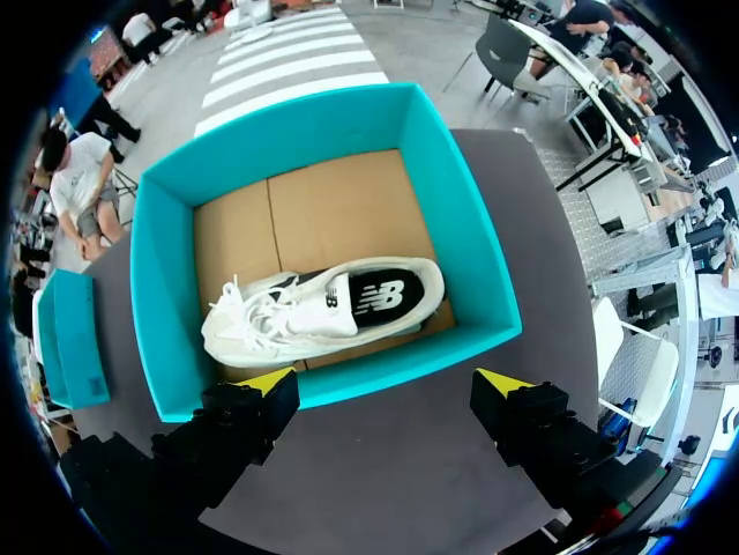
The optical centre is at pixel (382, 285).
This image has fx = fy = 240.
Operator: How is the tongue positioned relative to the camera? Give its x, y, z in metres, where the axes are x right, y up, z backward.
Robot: (-0.055, -0.024, -0.203)
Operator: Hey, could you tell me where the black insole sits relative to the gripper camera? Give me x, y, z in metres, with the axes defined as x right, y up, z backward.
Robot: (-0.002, -0.012, -0.272)
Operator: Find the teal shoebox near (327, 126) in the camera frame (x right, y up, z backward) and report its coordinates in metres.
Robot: (-0.074, 0.199, -0.254)
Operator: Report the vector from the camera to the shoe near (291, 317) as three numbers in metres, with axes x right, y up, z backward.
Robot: (-0.086, -0.030, -0.210)
